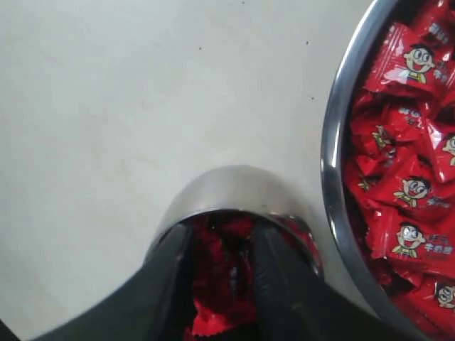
Pointing the fingers straight at the steel bowl at 382,11 calls for a shift of 65 millimetres to the right and 77 millimetres up.
Measured against the claw, the red candy wrapper at 408,67 lies right.
The forward offset of the red candy wrapper at 408,67 from the gripper's fingertips along the gripper's axis is 53 millimetres.
Looking down the gripper's axis, the fingertips are behind the steel bowl at 382,11 by 55 millimetres.
